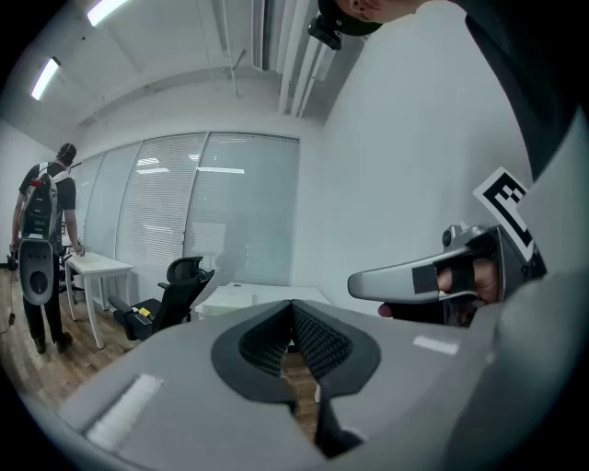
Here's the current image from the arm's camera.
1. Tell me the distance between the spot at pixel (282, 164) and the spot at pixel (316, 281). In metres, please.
I'd say 1.24 metres.
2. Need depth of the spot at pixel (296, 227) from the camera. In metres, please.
The spot at pixel (296, 227) sits about 1.32 metres away.
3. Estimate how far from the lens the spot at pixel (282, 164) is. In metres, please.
It's about 1.37 metres away.
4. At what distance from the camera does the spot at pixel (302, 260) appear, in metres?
Roughly 1.30 metres from the viewpoint.
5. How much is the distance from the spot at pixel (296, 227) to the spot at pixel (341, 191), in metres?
About 0.52 metres apart.
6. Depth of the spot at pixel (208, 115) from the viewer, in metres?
Looks like 1.27 metres.
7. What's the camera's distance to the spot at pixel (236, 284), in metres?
1.13 metres from the camera.
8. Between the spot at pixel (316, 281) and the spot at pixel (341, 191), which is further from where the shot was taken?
My answer is the spot at pixel (316, 281).
